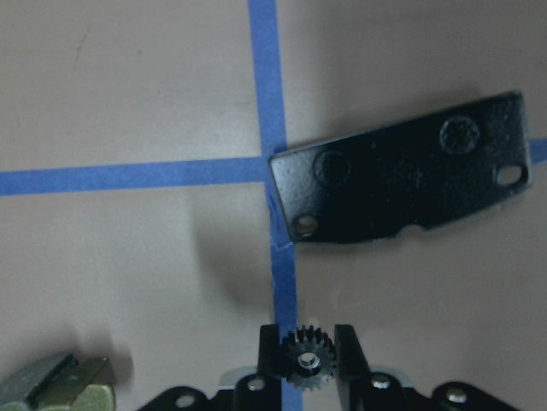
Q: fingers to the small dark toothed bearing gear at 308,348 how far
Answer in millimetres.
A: I'd put it at 13 mm.
